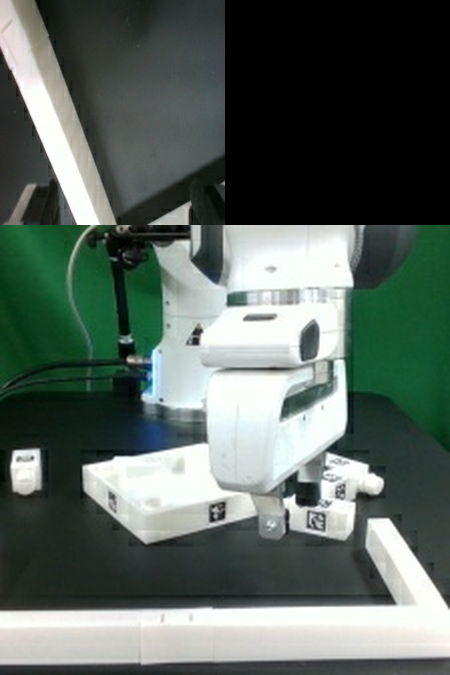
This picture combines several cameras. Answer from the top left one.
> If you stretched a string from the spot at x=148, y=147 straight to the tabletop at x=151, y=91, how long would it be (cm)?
around 3.3 cm
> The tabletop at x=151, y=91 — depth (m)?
around 0.144 m
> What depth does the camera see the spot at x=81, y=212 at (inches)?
around 5.9 in
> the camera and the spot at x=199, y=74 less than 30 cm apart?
yes
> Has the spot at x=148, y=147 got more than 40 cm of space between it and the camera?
no
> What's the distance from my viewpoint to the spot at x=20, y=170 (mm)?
around 178 mm
